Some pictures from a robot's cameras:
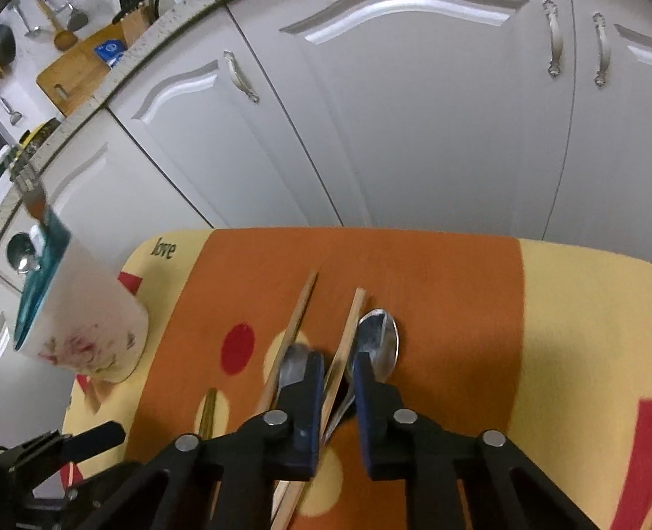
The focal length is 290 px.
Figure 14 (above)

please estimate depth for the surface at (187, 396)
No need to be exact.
18 centimeters.

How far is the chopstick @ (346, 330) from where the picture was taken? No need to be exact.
15 centimeters.

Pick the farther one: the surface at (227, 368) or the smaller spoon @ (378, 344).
The surface at (227, 368).

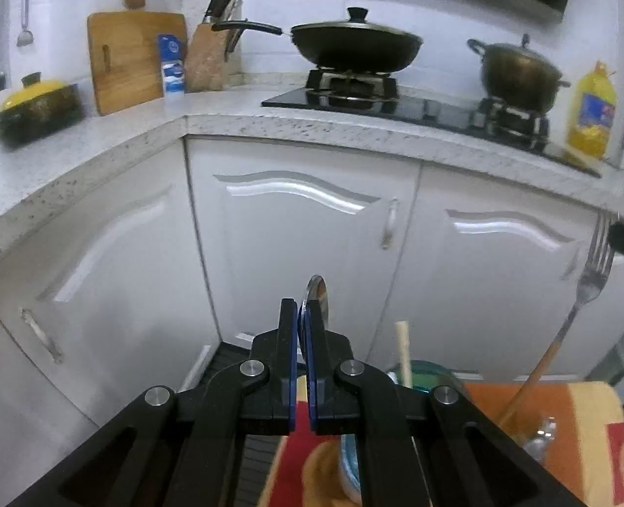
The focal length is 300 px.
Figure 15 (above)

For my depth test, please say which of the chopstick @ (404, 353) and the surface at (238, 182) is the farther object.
The surface at (238, 182).

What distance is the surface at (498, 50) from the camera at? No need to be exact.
50 centimeters.

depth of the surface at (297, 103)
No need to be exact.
52 centimeters.

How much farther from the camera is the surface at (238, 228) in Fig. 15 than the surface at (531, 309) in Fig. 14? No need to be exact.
52 centimeters.

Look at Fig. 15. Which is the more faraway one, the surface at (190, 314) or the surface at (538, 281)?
The surface at (190, 314).

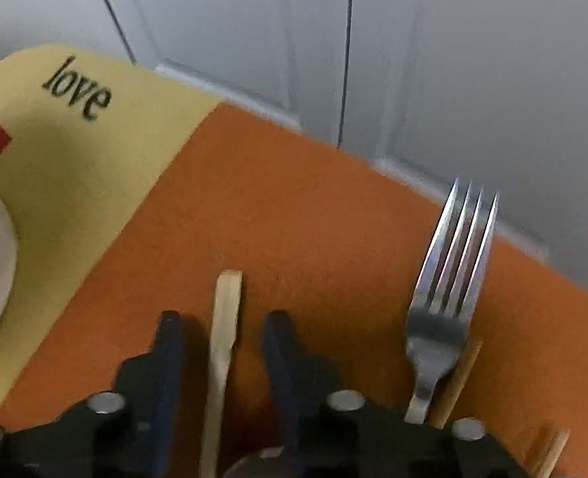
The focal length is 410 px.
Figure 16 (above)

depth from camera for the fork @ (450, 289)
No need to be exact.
13 centimeters.

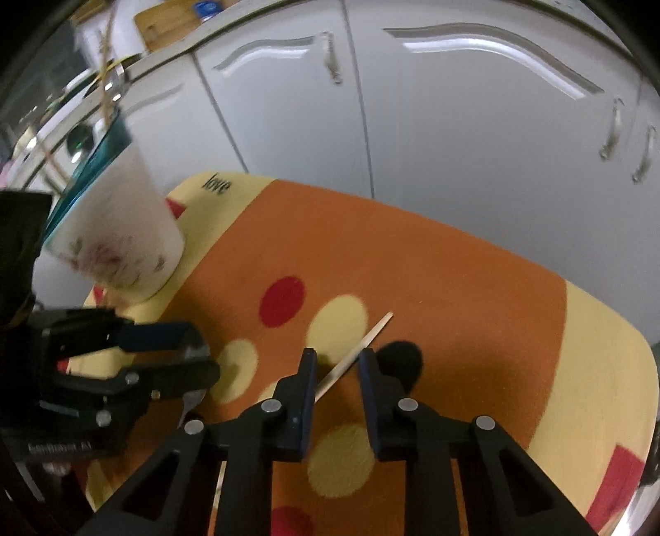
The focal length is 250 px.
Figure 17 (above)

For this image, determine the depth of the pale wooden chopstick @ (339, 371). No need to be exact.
13 centimeters.

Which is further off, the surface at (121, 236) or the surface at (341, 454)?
The surface at (121, 236).

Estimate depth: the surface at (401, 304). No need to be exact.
14 centimeters.

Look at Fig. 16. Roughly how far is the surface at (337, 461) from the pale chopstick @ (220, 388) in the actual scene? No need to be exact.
5 centimeters.

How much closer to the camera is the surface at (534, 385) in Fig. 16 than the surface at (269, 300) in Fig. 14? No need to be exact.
8 centimeters.

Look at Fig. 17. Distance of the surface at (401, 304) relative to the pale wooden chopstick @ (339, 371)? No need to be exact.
5 centimeters.

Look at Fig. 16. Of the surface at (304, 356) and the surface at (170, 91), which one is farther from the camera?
The surface at (170, 91).

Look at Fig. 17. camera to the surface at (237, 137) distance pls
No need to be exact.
62 centimeters.

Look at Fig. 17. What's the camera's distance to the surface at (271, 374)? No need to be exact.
13 centimeters.

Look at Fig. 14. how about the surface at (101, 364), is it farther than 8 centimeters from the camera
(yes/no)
Yes.

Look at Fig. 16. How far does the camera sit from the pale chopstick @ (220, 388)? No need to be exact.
11 centimeters.

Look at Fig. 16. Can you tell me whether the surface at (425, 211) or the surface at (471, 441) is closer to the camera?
The surface at (471, 441).

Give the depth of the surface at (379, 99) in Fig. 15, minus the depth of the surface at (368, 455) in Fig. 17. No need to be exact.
54 centimeters.

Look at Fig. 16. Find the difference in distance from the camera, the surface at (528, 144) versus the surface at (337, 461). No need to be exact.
35 centimeters.

